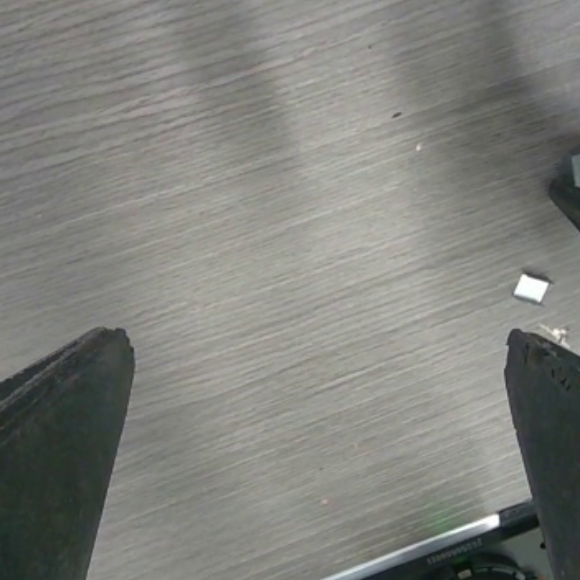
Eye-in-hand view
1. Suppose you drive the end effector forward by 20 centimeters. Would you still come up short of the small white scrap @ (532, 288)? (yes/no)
no
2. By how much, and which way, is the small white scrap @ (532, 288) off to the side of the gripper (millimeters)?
103 right
